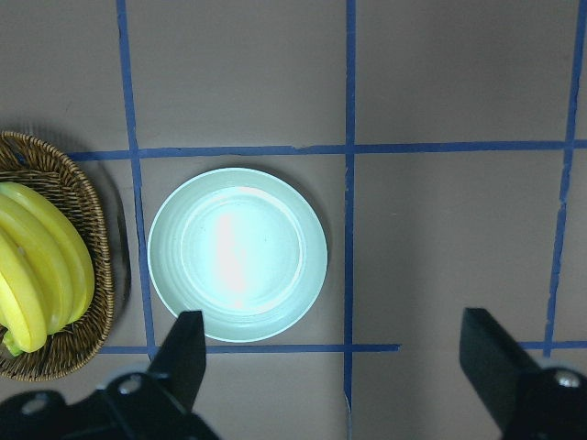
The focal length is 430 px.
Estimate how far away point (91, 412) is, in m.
0.097
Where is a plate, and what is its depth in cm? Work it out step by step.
Pixel: (237, 252)
Endpoints: (161, 206), (314, 301)
Apparent size = √((314 - 161)² + (301 - 206)²) = 180 px
Real size ≈ 19.7 cm
Distance = focal length × real size / apparent size = 430 × 19.7 / 180 = 47.1 cm
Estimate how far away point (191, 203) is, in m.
0.470
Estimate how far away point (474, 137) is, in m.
0.465
